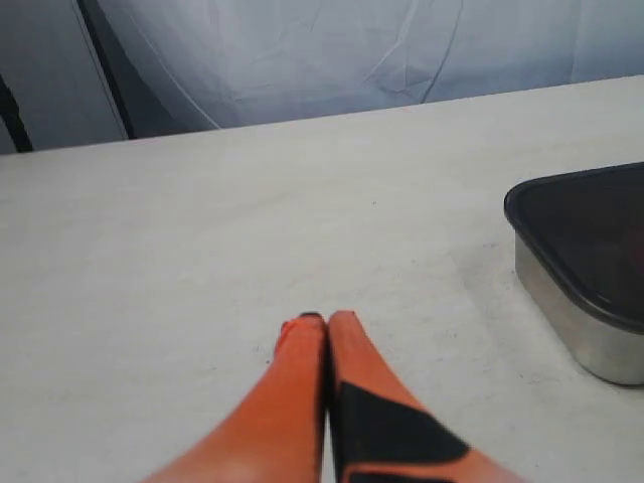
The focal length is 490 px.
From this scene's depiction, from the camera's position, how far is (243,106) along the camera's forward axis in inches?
29.34

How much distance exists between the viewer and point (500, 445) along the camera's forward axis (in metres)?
0.275

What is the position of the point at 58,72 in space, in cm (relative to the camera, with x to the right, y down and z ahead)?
(-53.5, -29.8, 102.3)

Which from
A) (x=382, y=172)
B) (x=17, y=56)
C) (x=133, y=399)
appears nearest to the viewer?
(x=133, y=399)

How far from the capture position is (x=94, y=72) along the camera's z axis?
103.1 cm

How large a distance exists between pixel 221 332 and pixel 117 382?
76mm

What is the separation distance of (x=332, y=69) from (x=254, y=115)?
0.136 meters

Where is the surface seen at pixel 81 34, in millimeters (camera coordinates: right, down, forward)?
(-472, -363, 986)

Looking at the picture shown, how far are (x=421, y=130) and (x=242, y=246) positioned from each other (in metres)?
0.291

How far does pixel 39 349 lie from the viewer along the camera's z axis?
37.2 centimetres

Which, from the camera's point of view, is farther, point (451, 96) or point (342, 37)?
point (451, 96)

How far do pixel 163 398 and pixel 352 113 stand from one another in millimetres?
535

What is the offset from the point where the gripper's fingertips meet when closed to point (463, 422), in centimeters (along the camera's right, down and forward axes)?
(8.1, 8.6, 16.9)

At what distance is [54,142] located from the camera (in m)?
1.104

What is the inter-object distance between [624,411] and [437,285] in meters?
0.142

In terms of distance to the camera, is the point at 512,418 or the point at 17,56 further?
the point at 17,56

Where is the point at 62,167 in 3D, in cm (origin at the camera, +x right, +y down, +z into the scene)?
(-33.0, -6.6, 64.1)

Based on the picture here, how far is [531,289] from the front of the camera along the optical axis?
0.349m

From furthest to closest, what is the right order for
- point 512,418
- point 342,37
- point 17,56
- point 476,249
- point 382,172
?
point 17,56, point 342,37, point 382,172, point 476,249, point 512,418

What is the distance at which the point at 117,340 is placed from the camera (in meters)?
0.372

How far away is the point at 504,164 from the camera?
0.528 meters

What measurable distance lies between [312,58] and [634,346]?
56.0 centimetres

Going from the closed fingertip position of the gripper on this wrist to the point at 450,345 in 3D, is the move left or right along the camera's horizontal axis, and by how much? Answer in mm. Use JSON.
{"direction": "right", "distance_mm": 86}

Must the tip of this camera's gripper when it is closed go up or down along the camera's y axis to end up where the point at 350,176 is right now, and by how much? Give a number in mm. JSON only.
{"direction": "up", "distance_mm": 78}

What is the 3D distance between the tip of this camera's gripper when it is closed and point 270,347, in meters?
0.241

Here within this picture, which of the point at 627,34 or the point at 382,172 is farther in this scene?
the point at 627,34

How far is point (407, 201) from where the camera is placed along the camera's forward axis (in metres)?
0.487
